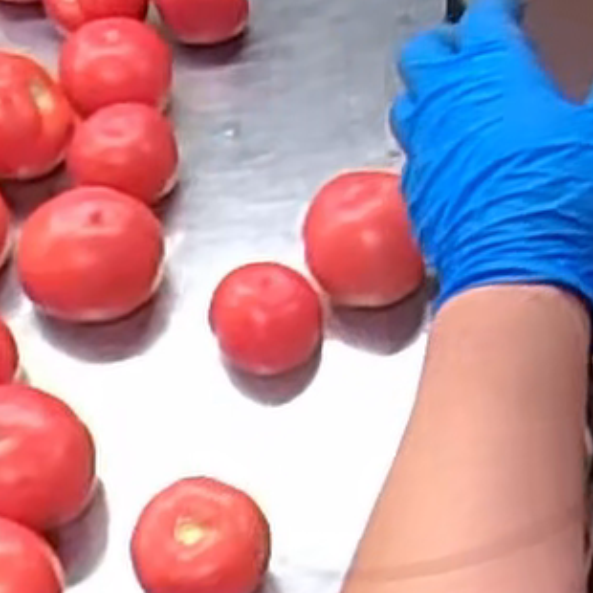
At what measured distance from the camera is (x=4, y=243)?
84.5 cm

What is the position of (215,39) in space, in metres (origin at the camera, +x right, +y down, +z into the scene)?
(-0.055, -0.174, 0.956)

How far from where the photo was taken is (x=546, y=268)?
46.0cm

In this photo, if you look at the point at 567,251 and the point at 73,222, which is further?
the point at 73,222

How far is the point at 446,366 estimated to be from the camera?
45.0 cm

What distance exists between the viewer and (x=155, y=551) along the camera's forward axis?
0.701 meters

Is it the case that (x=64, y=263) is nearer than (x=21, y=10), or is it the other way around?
(x=64, y=263)

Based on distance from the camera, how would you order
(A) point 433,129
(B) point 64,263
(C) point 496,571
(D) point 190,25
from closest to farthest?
(C) point 496,571, (A) point 433,129, (B) point 64,263, (D) point 190,25

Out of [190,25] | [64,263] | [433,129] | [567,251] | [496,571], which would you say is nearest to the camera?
[496,571]

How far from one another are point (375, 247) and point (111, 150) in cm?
17.4

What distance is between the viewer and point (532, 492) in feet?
1.388

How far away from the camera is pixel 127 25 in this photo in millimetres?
900

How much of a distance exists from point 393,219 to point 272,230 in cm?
10.7

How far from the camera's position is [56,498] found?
74.7cm

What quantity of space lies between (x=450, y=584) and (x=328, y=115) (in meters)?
0.558

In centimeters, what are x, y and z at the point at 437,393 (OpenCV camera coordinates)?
(4.4, 3.0, 44.6)

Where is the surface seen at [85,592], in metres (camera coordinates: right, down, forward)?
(-0.105, 0.148, 0.740)

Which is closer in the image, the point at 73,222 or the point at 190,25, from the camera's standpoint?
the point at 73,222

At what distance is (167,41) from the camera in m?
0.954

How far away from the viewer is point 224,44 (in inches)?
38.00

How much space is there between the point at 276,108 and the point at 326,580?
0.328 metres

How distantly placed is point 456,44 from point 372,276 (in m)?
0.289

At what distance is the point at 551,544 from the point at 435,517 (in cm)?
3.5
